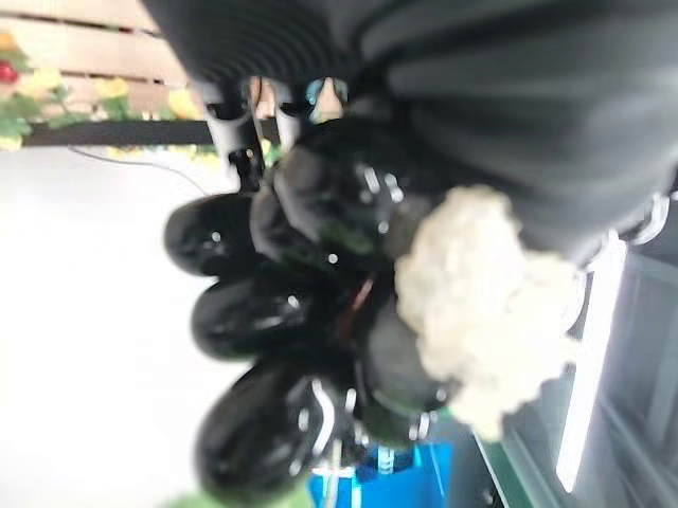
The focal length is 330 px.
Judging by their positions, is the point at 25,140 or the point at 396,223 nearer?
the point at 396,223

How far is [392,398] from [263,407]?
0.087ft

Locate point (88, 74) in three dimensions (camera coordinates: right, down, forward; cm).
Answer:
(-44.5, -34.3, 57.2)

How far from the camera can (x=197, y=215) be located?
0.087 metres

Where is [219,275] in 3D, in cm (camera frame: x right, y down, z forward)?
(-3.4, 0.1, 8.9)

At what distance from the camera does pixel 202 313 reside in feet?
0.268

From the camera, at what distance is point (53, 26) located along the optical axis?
51.2cm

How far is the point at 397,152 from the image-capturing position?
6.2cm

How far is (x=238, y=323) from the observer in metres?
0.078

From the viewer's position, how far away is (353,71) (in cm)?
6.7

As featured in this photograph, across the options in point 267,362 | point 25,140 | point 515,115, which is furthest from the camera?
point 25,140

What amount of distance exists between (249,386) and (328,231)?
0.124 feet

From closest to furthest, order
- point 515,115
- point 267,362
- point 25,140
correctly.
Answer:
point 515,115 < point 267,362 < point 25,140

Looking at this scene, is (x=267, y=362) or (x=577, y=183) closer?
(x=577, y=183)

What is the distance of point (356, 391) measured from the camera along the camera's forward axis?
0.078 meters

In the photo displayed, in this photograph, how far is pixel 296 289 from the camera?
0.257 feet

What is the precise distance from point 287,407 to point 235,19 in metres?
0.079

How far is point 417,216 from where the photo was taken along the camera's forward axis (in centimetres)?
6.1

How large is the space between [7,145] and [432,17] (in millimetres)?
534

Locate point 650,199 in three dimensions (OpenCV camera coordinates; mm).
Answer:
(62, -15, 67)

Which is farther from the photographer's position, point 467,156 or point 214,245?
point 214,245

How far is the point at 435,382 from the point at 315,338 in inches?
1.17
